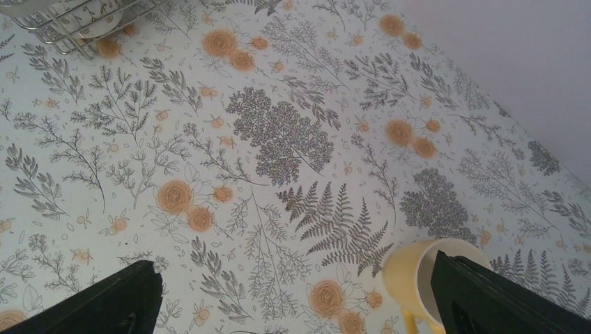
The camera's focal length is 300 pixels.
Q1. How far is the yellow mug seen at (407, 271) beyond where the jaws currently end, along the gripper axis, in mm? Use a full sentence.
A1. Ignoring sideways offset, the yellow mug seen at (407, 271) is ahead of the fingertips along the tool axis by 148 millimetres.

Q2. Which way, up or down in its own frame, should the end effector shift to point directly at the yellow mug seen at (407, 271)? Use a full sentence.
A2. For pointing at the yellow mug seen at (407, 271), the required vertical shift in the gripper's frame is down.

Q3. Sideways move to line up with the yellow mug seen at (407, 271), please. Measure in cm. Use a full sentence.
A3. The lateral offset of the yellow mug seen at (407, 271) from the gripper fingertips is 10.0 centimetres to the right.

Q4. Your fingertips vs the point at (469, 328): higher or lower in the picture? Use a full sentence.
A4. In the picture, the fingertips appear higher than the point at (469, 328).

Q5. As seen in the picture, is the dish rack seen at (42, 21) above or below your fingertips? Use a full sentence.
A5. The dish rack seen at (42, 21) appears above the fingertips in the picture.

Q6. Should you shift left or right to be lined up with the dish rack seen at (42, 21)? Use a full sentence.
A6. Relative to the gripper, the dish rack seen at (42, 21) is on the left.

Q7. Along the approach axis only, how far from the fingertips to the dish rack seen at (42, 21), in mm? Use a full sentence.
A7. The approach-axis offset between the TCP and the dish rack seen at (42, 21) is 287 millimetres.

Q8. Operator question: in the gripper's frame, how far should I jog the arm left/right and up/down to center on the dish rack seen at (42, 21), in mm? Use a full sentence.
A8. Aligning the claw with the dish rack seen at (42, 21) in the gripper's frame takes 291 millimetres to the left and 79 millimetres up.

